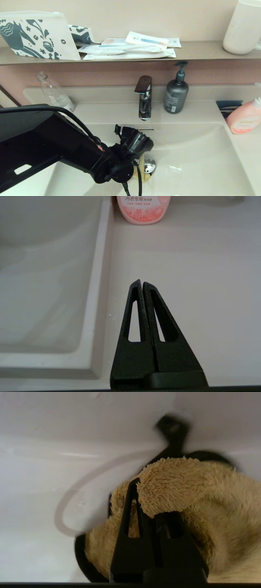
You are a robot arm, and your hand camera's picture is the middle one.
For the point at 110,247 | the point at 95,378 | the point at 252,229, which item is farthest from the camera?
the point at 252,229

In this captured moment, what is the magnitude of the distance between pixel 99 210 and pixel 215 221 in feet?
0.85

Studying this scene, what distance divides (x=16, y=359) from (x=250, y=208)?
55.0cm

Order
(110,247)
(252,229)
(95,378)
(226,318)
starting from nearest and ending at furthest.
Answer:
(95,378) < (226,318) < (110,247) < (252,229)

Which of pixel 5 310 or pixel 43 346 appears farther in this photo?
pixel 5 310

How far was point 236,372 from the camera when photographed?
9.31 inches

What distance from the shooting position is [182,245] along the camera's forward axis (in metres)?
0.36

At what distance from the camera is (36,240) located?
0.41 m

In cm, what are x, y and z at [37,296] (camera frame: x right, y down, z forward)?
(-18.7, 0.5, 34.9)

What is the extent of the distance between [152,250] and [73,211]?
0.622 feet

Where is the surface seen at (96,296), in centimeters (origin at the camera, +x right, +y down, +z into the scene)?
(-4.8, 0.3, 24.3)

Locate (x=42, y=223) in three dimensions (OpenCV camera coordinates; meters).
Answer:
(-0.198, -0.158, 0.388)

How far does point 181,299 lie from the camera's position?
293 mm

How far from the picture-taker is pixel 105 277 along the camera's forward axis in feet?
0.94

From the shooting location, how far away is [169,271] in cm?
32.1

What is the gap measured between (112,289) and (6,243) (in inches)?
12.38

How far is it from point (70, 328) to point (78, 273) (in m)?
0.11

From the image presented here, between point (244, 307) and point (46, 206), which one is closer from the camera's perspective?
point (244, 307)

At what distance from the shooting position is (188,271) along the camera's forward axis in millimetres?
322

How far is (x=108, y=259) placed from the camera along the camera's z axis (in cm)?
31.7

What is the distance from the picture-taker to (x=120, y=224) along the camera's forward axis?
38.5 cm

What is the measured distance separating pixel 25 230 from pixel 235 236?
1.536 ft

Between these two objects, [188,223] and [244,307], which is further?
[188,223]
